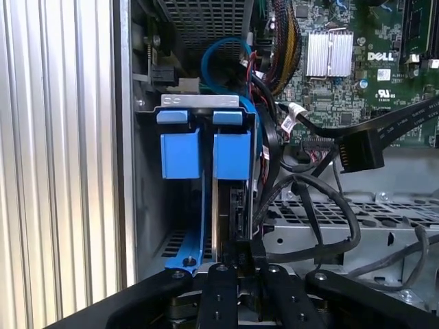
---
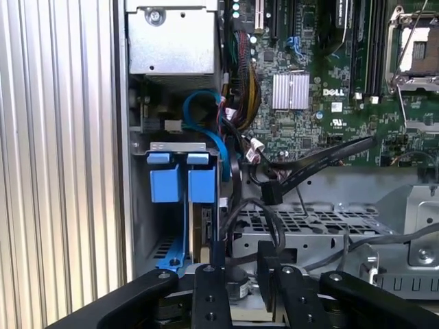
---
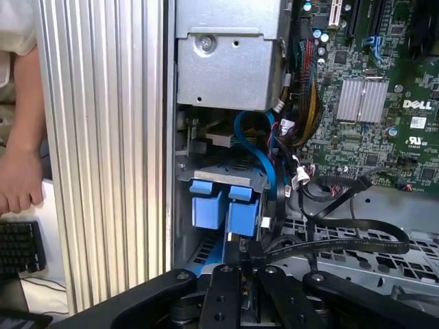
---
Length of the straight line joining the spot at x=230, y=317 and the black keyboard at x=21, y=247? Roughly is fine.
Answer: 76 cm
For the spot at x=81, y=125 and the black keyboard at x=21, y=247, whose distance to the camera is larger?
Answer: The farther one is the black keyboard at x=21, y=247.
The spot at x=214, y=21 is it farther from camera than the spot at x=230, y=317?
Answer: Yes
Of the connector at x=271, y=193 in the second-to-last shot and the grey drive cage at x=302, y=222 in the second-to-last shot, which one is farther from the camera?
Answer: My answer is the grey drive cage.
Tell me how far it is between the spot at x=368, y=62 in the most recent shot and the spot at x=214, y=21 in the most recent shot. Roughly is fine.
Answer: It comes to 19 cm.
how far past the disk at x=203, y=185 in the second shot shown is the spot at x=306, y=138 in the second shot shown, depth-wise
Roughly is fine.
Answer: That's about 13 cm.
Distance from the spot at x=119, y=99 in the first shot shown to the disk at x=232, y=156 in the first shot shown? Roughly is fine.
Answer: Looks like 7 cm.
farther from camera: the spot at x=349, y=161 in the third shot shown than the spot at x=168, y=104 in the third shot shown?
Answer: Yes
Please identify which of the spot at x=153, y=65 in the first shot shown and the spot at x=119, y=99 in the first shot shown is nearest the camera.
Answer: Pretty sure it's the spot at x=119, y=99 in the first shot shown.
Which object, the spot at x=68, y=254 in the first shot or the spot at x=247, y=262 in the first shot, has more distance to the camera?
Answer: I'd go with the spot at x=68, y=254 in the first shot.
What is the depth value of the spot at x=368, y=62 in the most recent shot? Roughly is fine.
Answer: Approximately 28 cm.
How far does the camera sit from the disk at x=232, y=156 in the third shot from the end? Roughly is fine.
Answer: It's 15 cm away.
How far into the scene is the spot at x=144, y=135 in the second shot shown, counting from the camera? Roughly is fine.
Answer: The spot at x=144, y=135 in the second shot shown sits about 24 cm away.
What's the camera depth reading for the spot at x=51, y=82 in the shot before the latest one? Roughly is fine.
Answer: Depth: 36 cm.
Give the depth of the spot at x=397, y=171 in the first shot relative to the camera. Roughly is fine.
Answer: I'd say 30 cm.
